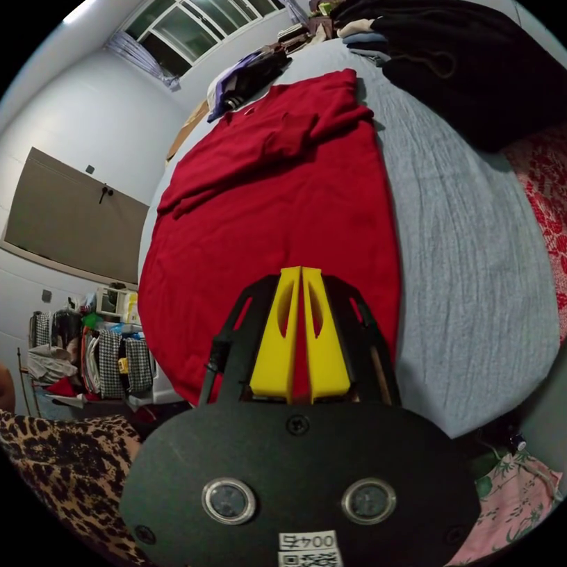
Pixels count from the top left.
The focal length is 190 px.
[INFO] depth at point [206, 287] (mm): 281
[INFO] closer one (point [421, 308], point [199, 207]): point [421, 308]
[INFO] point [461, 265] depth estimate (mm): 123
